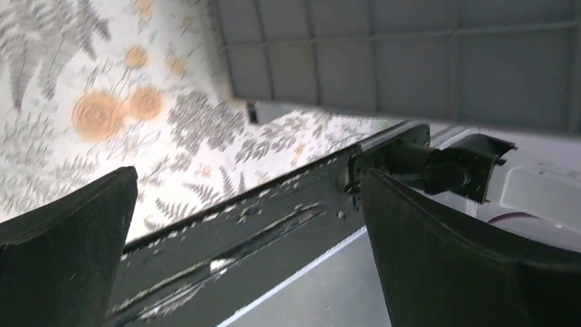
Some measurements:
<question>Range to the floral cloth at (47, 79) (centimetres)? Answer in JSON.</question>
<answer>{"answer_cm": 28.4}</answer>
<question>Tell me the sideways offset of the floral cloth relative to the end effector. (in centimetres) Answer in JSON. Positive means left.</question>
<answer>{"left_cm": 14.9}</answer>
